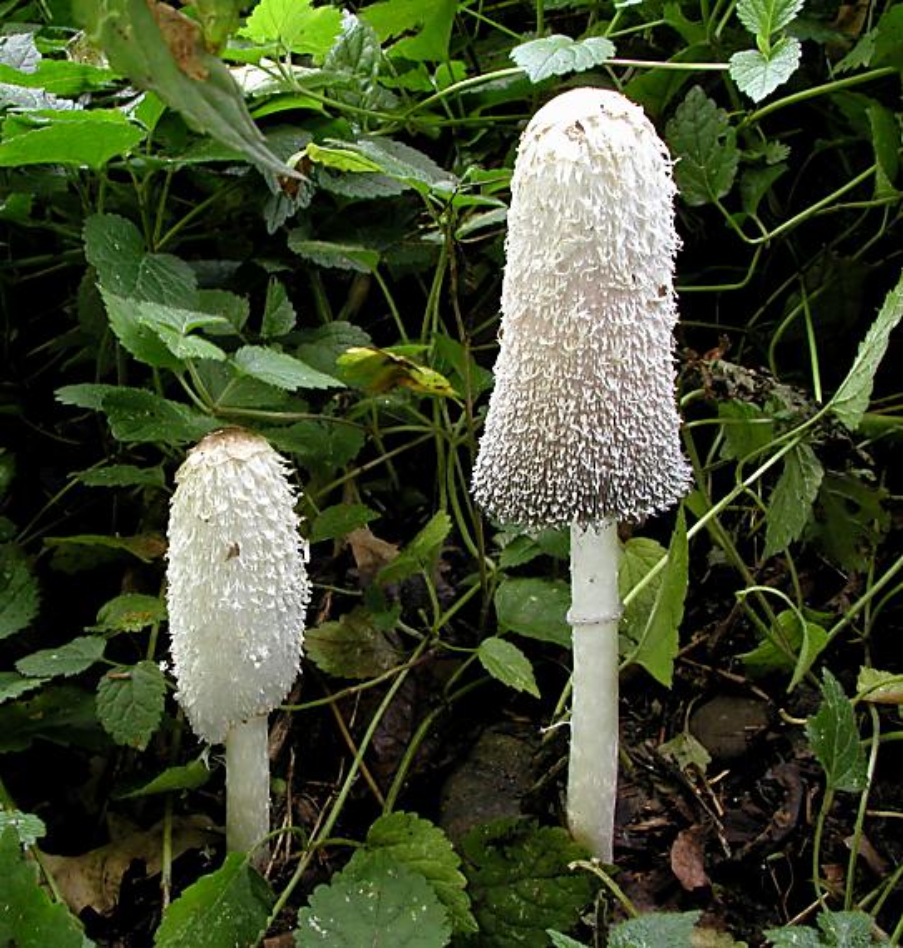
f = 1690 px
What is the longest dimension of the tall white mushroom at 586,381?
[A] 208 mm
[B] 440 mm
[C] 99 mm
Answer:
[A]
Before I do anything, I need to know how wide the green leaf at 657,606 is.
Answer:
17 mm
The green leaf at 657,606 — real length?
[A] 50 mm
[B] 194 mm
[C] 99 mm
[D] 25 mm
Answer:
[A]
